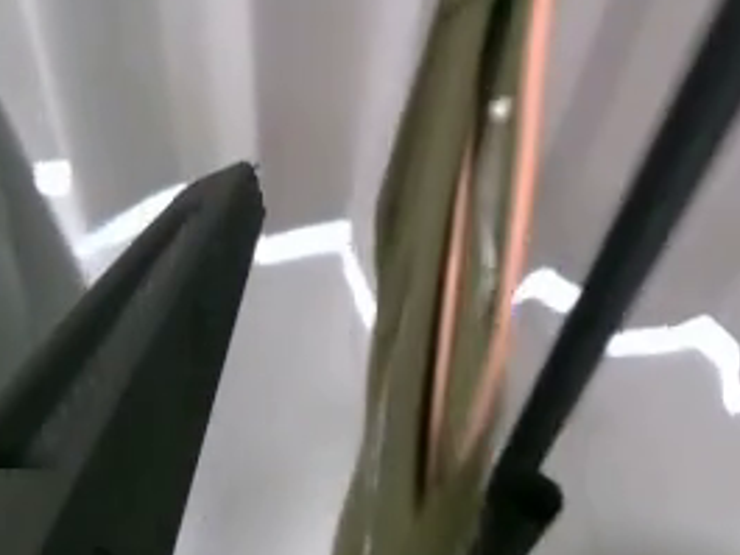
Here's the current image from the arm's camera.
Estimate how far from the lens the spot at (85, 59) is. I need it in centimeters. 115 cm.
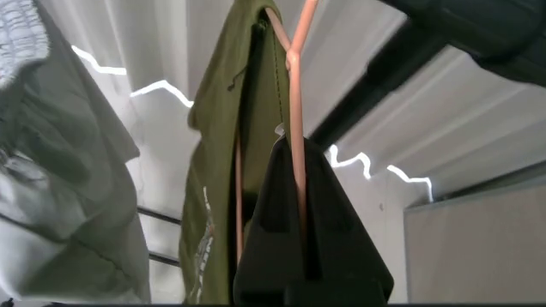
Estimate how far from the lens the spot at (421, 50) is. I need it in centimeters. 13 cm.
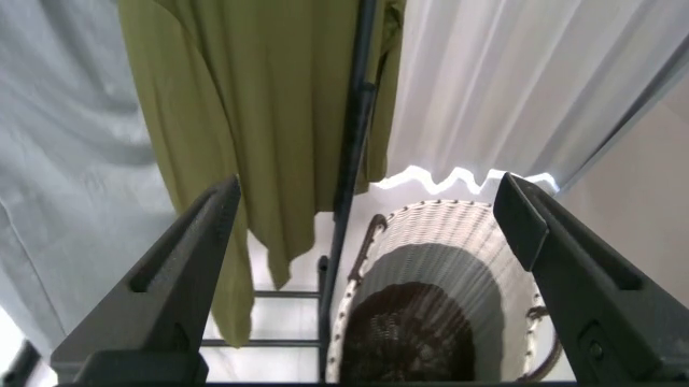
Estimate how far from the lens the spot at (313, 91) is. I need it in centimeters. 46 cm.
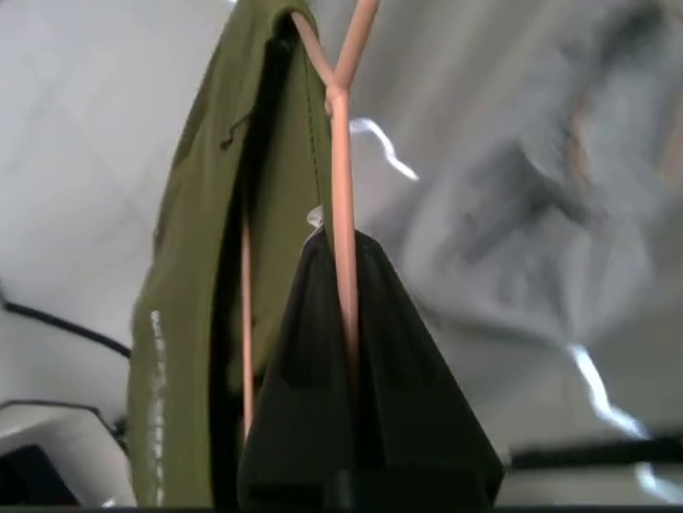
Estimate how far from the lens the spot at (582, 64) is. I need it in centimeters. 45 cm.
